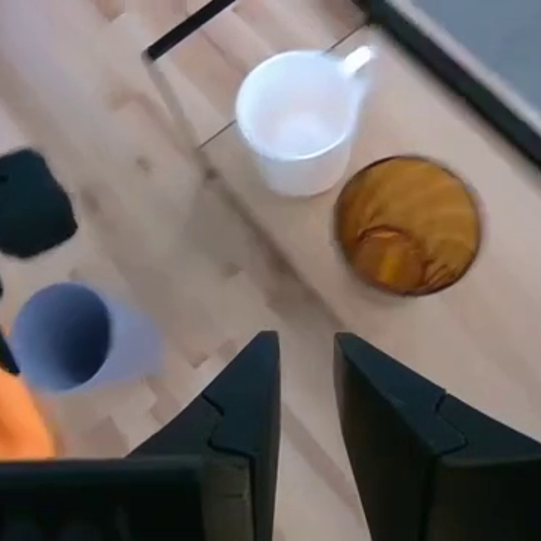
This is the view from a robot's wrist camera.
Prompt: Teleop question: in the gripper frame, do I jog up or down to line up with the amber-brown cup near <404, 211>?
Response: In the tool frame, the vertical direction toward the amber-brown cup near <404, 211> is down.

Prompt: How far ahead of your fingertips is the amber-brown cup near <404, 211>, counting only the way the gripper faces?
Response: Only counting the approach direction, the amber-brown cup near <404, 211> is forward of the fingertip plane by 10.7 inches.

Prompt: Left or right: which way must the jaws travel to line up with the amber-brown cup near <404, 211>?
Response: Relative to the end effector, the amber-brown cup near <404, 211> falls on the right.

